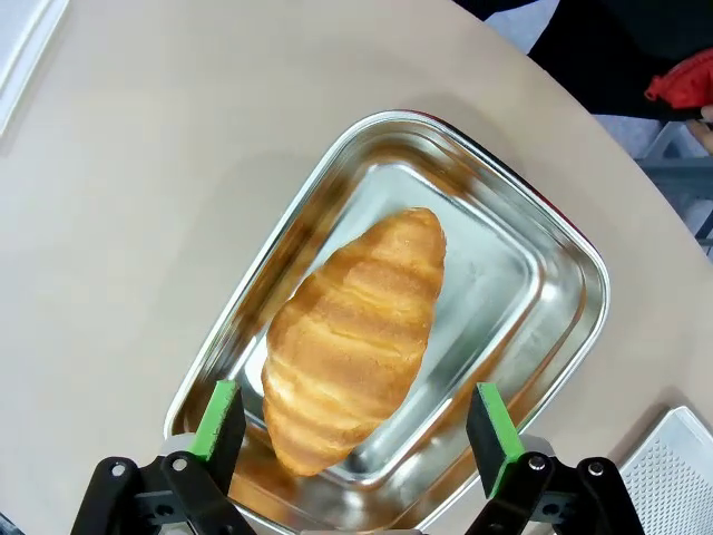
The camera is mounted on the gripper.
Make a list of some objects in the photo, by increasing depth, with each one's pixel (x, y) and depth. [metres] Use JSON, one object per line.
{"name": "golden brown croissant", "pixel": [350, 343], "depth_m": 0.157}
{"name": "silver metal tray", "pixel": [524, 299], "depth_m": 0.188}

